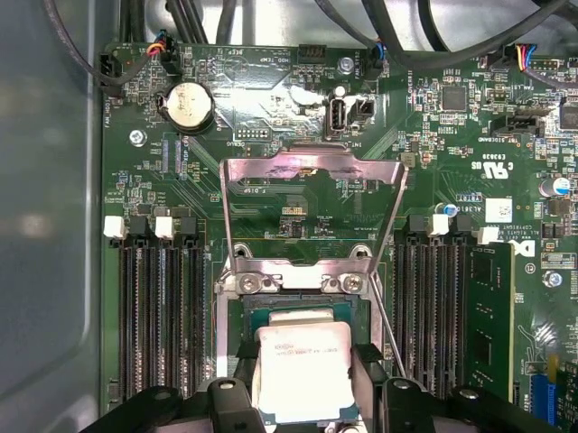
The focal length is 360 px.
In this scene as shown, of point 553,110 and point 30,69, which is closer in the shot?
point 30,69

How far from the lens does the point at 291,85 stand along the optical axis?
6.53 inches

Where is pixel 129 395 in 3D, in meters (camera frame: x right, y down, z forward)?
(-0.072, 0.079, 0.160)

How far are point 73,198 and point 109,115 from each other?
1.68 inches

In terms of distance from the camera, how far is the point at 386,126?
0.168m

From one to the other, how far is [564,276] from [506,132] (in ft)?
0.248

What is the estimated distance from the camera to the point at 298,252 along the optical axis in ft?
0.544

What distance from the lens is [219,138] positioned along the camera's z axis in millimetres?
164

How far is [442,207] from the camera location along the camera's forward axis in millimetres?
169

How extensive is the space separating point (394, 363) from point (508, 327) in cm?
5.2

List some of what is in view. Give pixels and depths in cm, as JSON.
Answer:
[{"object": "cpu", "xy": [302, 372], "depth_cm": 15.1}, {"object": "motherboard socket", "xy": [256, 305], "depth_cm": 16.0}, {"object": "green stick", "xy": [488, 316], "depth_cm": 14.9}]

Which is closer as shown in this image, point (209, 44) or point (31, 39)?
point (31, 39)

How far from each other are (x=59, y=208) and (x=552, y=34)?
0.815 feet

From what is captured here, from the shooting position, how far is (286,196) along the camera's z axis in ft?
0.544

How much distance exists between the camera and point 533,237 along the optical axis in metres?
0.171

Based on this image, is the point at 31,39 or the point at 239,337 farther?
the point at 239,337

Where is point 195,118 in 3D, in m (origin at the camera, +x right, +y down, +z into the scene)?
(-0.042, -0.046, 0.158)

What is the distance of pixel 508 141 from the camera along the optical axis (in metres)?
0.171
